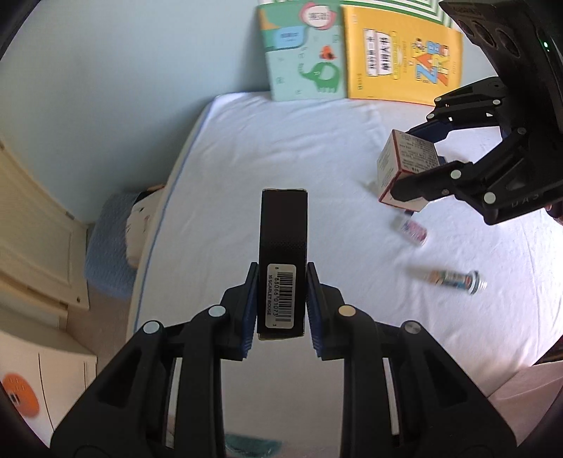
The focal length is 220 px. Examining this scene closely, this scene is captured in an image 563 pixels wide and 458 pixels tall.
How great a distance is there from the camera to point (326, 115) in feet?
1.34

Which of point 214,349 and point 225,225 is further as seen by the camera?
point 225,225

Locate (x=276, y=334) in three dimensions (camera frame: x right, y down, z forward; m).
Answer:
(-0.004, 0.056, 0.097)

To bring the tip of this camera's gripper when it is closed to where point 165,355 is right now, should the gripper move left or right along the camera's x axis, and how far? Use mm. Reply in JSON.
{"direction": "left", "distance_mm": 44}

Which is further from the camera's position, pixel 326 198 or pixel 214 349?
pixel 326 198

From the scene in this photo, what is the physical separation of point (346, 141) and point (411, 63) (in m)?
0.30

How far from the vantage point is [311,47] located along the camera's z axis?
36.3cm

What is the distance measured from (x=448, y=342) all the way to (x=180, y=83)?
0.78m

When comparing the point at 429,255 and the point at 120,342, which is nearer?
the point at 429,255

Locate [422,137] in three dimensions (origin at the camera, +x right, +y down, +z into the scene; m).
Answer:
(0.109, -0.065, 0.135)

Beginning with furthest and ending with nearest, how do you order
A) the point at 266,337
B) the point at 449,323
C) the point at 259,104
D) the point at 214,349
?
the point at 259,104 > the point at 449,323 > the point at 266,337 > the point at 214,349

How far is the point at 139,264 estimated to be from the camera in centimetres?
29.4

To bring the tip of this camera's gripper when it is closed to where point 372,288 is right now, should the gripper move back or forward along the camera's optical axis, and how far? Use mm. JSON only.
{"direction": "forward", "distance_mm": 107}

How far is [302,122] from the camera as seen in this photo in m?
0.40

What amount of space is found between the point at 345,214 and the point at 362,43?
1.301 ft

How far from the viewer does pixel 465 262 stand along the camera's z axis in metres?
0.23

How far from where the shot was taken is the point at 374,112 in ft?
1.32

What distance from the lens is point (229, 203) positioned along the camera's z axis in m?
0.33

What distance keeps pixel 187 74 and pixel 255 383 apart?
67.0 cm

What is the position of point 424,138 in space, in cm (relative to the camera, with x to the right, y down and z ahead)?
(11.0, -6.5, 13.5)

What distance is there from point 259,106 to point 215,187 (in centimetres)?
24.7

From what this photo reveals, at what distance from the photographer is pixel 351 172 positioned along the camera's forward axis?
0.33 meters

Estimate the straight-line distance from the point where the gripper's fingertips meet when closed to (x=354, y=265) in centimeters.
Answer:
15.3

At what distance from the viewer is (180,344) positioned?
0.210 feet

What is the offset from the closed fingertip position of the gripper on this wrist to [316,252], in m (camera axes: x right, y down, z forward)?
(0.042, 0.005, 0.140)

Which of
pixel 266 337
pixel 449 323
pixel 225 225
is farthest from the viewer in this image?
pixel 225 225

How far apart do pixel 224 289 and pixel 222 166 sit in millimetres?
218
